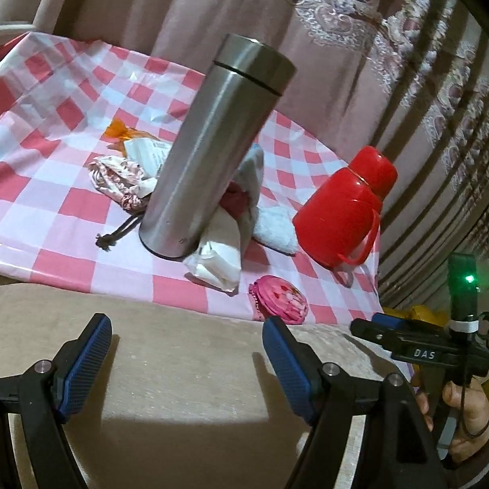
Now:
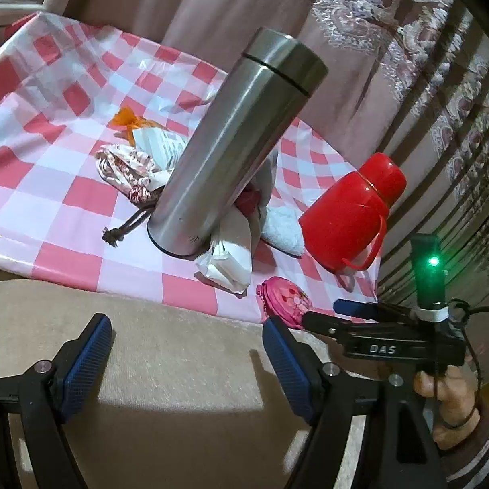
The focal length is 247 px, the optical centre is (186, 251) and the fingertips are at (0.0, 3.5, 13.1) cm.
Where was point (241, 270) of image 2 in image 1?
[229, 268]
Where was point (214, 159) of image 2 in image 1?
[196, 163]
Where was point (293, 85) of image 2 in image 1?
[263, 87]
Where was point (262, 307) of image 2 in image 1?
[254, 305]
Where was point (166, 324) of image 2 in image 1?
[162, 323]
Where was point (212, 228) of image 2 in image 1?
[200, 230]
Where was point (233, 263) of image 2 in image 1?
[220, 261]
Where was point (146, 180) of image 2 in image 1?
[136, 187]
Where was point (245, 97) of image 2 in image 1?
[218, 102]
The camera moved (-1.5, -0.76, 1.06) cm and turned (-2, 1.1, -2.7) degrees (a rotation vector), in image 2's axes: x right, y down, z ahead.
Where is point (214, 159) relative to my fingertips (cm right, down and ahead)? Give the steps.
In image 1: (196, 163)
Lens distortion: too large to triangulate
Depth: about 18.1 cm
Right of the camera: about 2.2 cm
Down from the camera: about -7.1 cm
Offset = (right, down, depth) - fingertips = (2.2, -7.1, 18.1) - (0.0, 3.5, 13.1) = (2.2, -10.6, 5.0) cm
Is that point where the fingertips would close? no
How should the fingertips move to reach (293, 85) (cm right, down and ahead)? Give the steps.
In image 1: (263, 87)
Lens distortion: too large to triangulate
Depth: about 12.8 cm
Right of the camera: about 7.3 cm
Down from the camera: about -11.3 cm
Offset = (right, down, depth) - fingertips = (7.3, -11.3, 12.8) - (0.0, 3.5, 13.1) = (7.3, -14.8, -0.3) cm
Is that point where the fingertips would close? no
